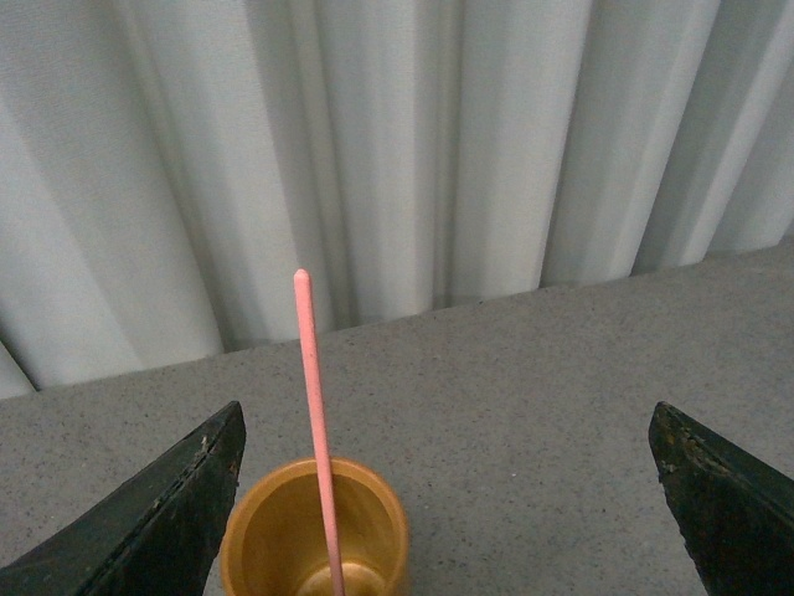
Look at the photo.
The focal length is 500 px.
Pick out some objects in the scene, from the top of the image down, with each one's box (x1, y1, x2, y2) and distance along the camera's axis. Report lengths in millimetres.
pink stick: [294, 269, 345, 596], 222 mm
brown cup: [221, 458, 408, 596], 250 mm

